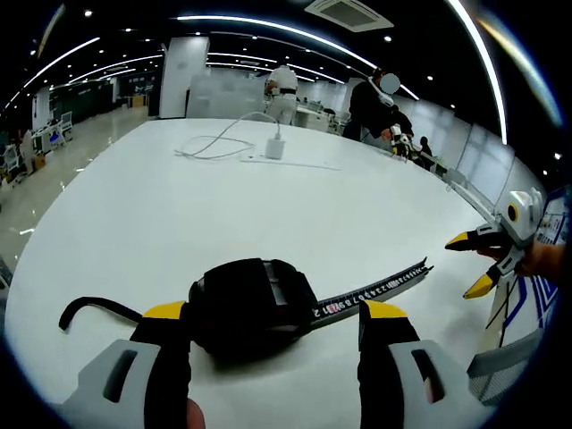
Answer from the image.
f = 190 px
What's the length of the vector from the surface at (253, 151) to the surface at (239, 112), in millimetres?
They're about 625 millimetres apart.
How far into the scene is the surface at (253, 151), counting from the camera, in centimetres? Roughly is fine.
Looks like 50 centimetres.
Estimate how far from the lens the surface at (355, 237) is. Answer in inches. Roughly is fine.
Somewhere near 11 inches.
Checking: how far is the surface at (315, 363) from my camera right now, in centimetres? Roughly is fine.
It's roughly 13 centimetres from the lens.
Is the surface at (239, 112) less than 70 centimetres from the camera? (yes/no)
no
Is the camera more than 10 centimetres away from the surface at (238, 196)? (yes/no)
yes
